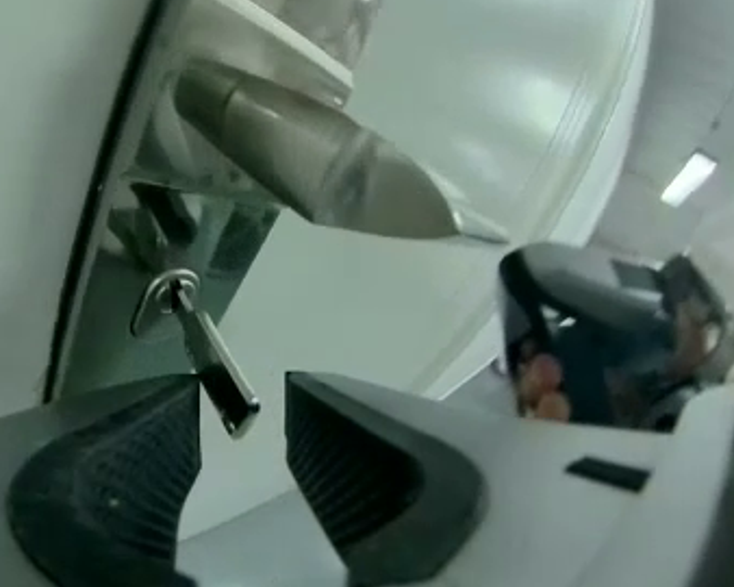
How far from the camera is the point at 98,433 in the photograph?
0.06m

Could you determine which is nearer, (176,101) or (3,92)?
(3,92)

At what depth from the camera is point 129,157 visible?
8.8cm

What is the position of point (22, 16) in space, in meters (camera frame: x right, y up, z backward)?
(-0.084, 0.070, -0.032)

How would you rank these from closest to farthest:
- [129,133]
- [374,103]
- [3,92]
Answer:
[3,92]
[129,133]
[374,103]

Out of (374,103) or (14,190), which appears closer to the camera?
(14,190)

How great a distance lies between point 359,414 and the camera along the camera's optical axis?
0.296 ft

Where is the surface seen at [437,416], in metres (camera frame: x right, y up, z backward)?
(0.019, -0.031, -0.089)

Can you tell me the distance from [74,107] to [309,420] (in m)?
0.12

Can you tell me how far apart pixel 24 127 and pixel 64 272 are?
6.7cm

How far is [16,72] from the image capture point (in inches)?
1.59

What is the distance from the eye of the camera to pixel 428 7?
16.3 centimetres

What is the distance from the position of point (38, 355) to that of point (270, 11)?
185 mm

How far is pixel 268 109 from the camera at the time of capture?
0.292 ft

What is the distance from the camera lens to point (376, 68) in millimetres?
159

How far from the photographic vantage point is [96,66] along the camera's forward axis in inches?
2.24

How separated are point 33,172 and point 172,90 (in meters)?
0.06

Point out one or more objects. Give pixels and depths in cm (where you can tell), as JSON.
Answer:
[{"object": "lever handle", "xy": [313, 157], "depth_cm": 9.4}, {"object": "small silver key", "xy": [198, 342]}, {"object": "metal plate", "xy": [239, 46], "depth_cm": 9.0}]
